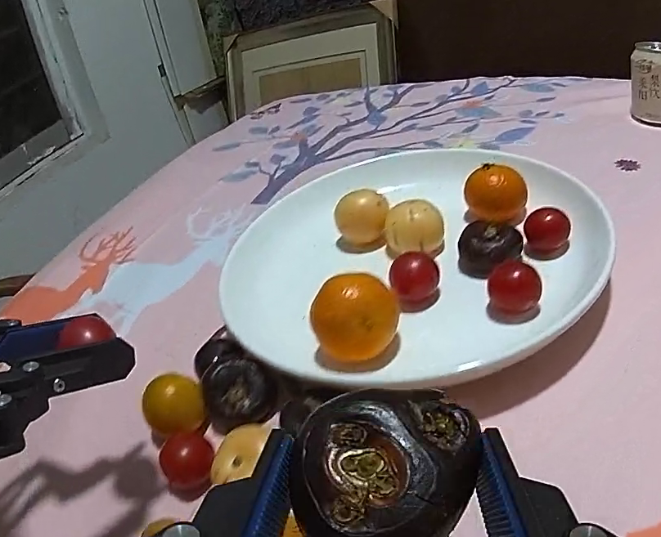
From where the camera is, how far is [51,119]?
1.40m

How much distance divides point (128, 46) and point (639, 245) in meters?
1.60

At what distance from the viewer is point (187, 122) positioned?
1.69 metres

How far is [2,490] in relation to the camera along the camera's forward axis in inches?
10.18

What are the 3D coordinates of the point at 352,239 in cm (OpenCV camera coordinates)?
(1.5, -2.1, 36.4)

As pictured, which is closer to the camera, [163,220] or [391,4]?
[163,220]

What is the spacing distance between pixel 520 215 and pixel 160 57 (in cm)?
155.9

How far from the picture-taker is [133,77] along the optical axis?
4.873 feet

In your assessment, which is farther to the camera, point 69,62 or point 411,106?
point 69,62

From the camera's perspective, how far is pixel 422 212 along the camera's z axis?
1.083 feet

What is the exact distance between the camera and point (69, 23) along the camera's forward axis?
1.25 meters

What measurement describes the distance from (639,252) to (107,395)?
37.7 cm

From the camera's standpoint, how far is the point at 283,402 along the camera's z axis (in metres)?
0.27

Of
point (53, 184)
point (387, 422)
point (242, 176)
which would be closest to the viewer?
point (387, 422)

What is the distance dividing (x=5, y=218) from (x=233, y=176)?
3.307 feet

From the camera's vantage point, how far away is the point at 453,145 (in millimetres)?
516

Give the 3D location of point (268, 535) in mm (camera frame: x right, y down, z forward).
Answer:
(-13, 50, 85)
